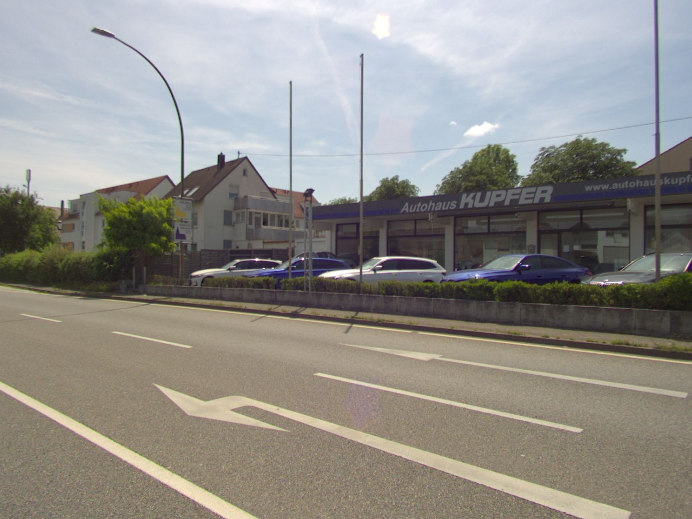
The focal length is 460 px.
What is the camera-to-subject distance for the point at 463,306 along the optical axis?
10602mm

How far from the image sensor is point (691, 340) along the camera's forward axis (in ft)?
25.3

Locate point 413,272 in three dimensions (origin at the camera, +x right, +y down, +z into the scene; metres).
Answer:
(2.24, 0.41, 15.67)

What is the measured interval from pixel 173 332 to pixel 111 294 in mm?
13300

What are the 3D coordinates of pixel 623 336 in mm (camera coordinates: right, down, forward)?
(4646, 1262, 8053)

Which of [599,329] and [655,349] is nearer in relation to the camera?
[655,349]

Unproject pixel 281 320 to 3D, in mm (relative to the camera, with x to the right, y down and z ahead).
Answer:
(-1635, 1491, 11658)

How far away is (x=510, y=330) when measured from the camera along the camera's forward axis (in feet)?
29.1

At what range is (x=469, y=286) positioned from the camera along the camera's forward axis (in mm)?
10630

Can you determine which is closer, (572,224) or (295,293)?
(295,293)

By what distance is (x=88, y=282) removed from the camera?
77.1 feet

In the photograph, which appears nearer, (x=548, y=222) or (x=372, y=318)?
(x=372, y=318)

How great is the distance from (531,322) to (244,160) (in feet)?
133

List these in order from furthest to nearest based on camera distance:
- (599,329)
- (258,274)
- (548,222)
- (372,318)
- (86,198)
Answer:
1. (86,198)
2. (548,222)
3. (258,274)
4. (372,318)
5. (599,329)

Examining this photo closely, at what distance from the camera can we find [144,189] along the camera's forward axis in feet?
205

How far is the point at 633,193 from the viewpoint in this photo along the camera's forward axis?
56.2 feet

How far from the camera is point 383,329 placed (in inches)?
395

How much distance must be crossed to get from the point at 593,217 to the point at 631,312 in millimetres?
13393

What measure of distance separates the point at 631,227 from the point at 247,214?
3109 centimetres

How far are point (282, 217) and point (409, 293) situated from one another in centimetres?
3626

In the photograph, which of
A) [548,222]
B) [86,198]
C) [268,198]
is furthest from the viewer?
[86,198]

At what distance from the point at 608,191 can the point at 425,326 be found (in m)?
11.9

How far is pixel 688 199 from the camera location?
1780 centimetres
